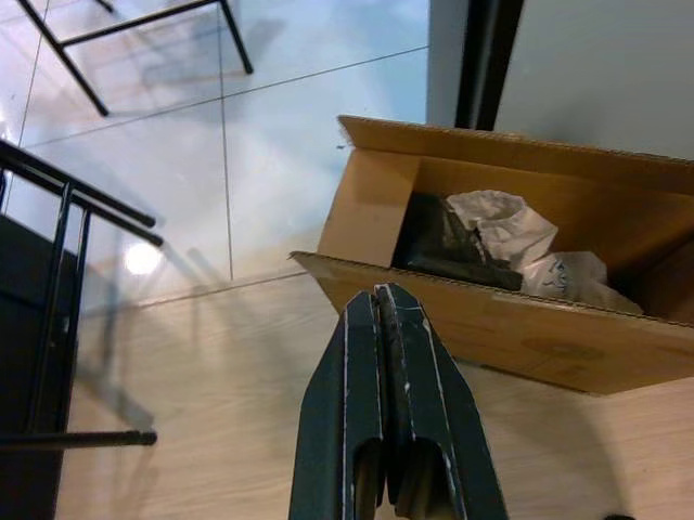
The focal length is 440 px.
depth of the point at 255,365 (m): 0.789
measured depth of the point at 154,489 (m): 0.735
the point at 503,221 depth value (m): 0.556
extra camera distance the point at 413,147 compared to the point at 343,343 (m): 0.418
